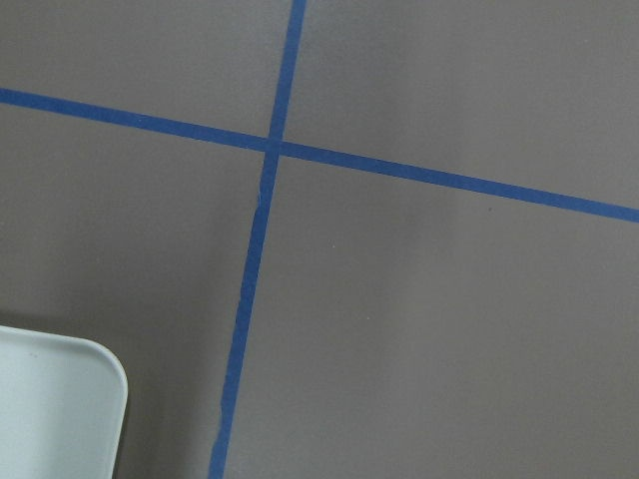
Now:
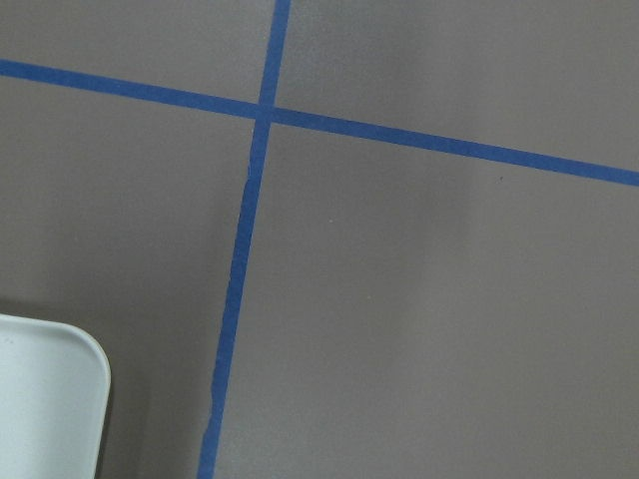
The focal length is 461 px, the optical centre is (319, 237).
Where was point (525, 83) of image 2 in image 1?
[511, 122]
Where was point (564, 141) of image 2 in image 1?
[547, 175]
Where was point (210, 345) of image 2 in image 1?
[220, 361]
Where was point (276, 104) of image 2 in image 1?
[284, 138]
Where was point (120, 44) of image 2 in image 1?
[142, 82]
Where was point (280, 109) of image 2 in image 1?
[287, 143]
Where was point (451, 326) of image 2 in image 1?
[444, 345]
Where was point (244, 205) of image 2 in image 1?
[253, 230]
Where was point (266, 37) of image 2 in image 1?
[275, 77]
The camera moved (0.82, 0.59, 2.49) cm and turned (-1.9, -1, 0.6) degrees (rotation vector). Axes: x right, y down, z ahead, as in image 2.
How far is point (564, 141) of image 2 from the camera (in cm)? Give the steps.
In image 1: (547, 175)
Lens distortion: small
Corrected for the turn = (547, 175) rotated by (1.9, 1, -0.6) degrees = (558, 156)
Shift in y = 156 − 141 = 15 px
Pixels from centre = 156 − 237 = -81 px
Depth = (focal length × move down − pixels from centre × move ahead) ÷ shift = (461 × 0.59 − (-81) × 2.49) ÷ 15 = (271.99 − (-201.69)) ÷ 15 = 473.68 ÷ 15 = 31.6 cm
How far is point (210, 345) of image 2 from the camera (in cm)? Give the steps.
In image 1: (220, 361)
Lens distortion: small
Corrected for the turn = (220, 361) rotated by (1.9, 1, -0.6) degrees = (230, 345)
Shift in x = 230 − 210 = 20 px
Pixels from centre = 230 − 319 = -89 px
Depth = (focal length × move right − pixels from centre × move ahead) ÷ shift = (461 × 0.82 − (-89) × 2.49) ÷ 20 = (378.02 − (-221.61)) ÷ 20 = 599.63 ÷ 20 = 30.0 cm
